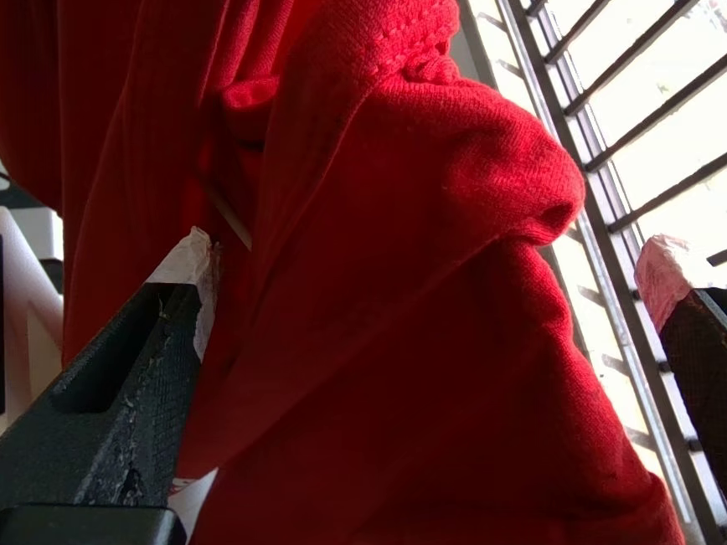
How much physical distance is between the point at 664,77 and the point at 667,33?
7.0 centimetres

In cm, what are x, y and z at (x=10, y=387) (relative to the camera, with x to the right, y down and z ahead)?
(-20.6, 6.7, 32.6)

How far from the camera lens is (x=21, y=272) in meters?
0.357

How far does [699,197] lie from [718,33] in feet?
0.830

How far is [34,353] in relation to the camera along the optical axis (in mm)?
364

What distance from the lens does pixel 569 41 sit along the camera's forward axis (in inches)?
41.96

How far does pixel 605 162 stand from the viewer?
0.992 m

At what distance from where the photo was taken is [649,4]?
0.904 m

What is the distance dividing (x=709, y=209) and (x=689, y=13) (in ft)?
1.045

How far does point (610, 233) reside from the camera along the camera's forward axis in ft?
3.101

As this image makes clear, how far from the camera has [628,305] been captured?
36.03 inches

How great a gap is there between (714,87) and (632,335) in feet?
1.362

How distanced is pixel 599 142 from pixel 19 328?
3.237 ft

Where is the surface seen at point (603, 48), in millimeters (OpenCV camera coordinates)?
(458, -427, 1004)

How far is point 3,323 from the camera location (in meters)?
0.329

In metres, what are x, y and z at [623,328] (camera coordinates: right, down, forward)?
(0.449, 0.096, 0.912)

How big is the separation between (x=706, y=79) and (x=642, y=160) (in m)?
0.165

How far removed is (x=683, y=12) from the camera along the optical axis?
84.7 centimetres
